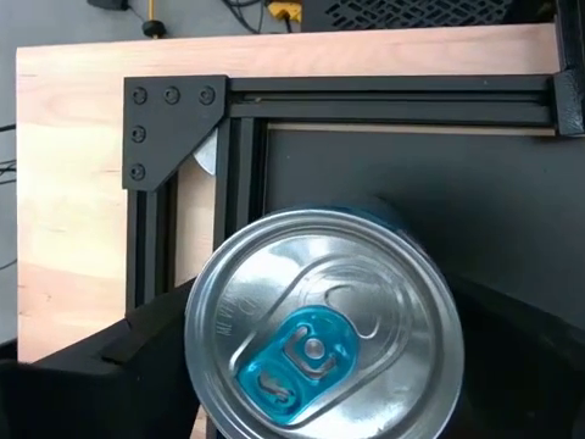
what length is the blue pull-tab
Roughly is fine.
about 25 millimetres
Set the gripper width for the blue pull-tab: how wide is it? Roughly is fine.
about 15 millimetres
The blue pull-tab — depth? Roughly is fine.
about 75 millimetres
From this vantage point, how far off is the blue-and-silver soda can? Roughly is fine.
about 75 millimetres
